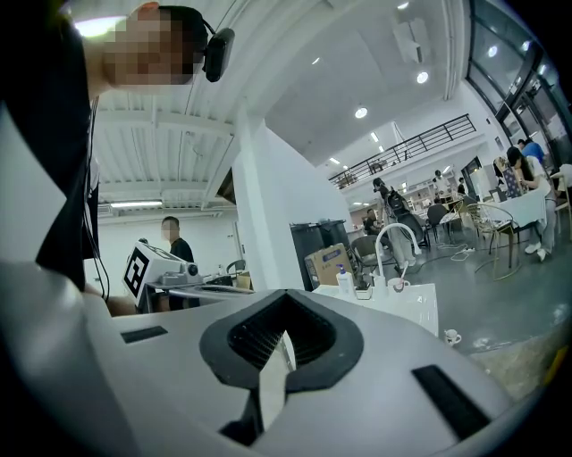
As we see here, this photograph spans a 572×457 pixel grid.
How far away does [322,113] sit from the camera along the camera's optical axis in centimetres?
476.8

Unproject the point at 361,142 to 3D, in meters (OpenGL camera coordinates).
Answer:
(3.928, 4.407, -6.077)

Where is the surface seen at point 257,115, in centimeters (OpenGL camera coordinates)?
(-35.9, 129.0, -132.5)

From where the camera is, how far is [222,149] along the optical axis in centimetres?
182.9

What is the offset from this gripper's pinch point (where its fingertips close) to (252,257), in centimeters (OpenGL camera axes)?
(-49.8, -41.7, -174.1)

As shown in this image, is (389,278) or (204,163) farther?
(204,163)

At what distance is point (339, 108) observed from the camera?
4.46 meters

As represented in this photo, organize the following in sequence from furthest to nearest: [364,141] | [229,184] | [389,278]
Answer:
[364,141]
[229,184]
[389,278]

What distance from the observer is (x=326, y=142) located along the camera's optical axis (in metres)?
6.26

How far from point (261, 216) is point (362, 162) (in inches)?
269.69

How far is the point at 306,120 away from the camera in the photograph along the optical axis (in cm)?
507.3

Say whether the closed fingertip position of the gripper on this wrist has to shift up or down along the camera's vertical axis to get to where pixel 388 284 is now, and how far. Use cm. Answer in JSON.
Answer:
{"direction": "down", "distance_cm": 22.7}

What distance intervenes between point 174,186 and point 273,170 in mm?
2528

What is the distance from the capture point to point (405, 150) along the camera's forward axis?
4.34 m

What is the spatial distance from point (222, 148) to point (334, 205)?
10.473 feet

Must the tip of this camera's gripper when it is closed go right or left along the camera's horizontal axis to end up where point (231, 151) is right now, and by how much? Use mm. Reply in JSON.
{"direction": "left", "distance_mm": 836}

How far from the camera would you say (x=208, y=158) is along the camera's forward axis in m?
2.10

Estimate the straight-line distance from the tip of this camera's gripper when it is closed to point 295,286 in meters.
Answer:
1.09

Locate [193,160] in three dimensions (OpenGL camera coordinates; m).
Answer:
(-1.693, 1.150, -1.995)

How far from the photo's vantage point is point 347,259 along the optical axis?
64.68 inches

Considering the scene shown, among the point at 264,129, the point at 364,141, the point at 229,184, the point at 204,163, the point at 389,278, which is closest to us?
the point at 264,129

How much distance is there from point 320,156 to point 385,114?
3867 millimetres

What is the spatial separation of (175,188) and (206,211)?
1543 millimetres

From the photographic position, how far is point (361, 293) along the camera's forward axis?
0.62 metres

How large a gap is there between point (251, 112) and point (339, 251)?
1.96 metres

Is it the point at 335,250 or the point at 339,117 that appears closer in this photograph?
the point at 335,250

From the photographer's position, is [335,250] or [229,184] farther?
[229,184]
